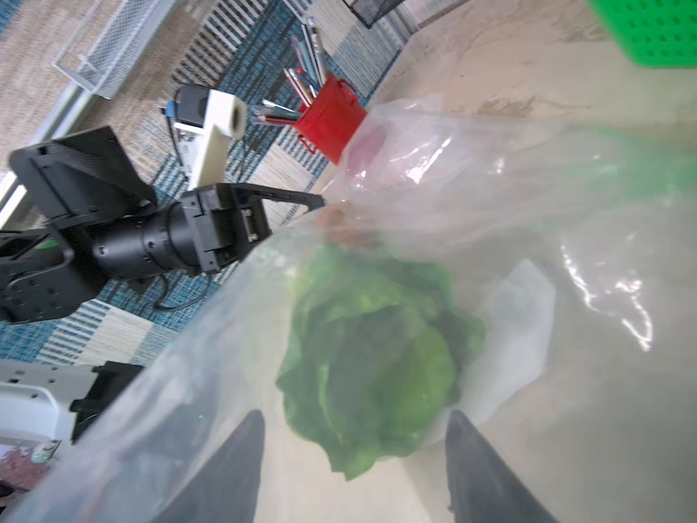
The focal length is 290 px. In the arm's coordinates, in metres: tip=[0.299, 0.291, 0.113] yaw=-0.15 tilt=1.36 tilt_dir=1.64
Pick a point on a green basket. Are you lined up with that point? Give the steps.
Green basket: at (669, 33)
Where the gripper would land if it went straight down: (502, 482)
Gap right in the picture ≈ 0.169 m
Gap up in the picture ≈ 0.157 m
Picture right, in the arm's axes = (cos(yaw), sin(yaw)) = (cos(-0.15), sin(-0.15)) = (0.989, -0.149)
Picture up, in the arm's axes = (-sin(yaw), cos(yaw)) = (0.149, 0.989)
Move = gap right × picture right + gap up × picture up = 0.169 × (0.989, -0.149) + 0.157 × (0.149, 0.989) = (0.191, 0.130) m
Goal = tip + move = (0.299, 0.291) + (0.191, 0.130) = (0.490, 0.421) m
Length of the move = √(0.191² + 0.130²) = 0.231 m
Lined up (within 0.02 m)? 0.231 ≥ 0.02, so no
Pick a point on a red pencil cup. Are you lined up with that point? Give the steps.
Red pencil cup: at (329, 120)
Where the gripper would land if it went straight down: (502, 482)
Gap right in the picture ≈ -0.066 m
Gap up in the picture ≈ 0.391 m
Picture right, in the arm's axes = (cos(yaw), sin(yaw)) = (cos(-0.15), sin(-0.15)) = (0.989, -0.149)
Picture up, in the arm's axes = (-sin(yaw), cos(yaw)) = (0.149, 0.989)
Move = gap right × picture right + gap up × picture up = -0.066 × (0.989, -0.149) + 0.391 × (0.149, 0.989) = (-0.007, 0.397) m
Goal = tip + move = (0.299, 0.291) + (-0.007, 0.397) = (0.292, 0.688) m
Length of the move = √((-0.007)² + 0.397²) = 0.397 m
Lined up (within 0.02 m)? 0.397 ≥ 0.02, so no
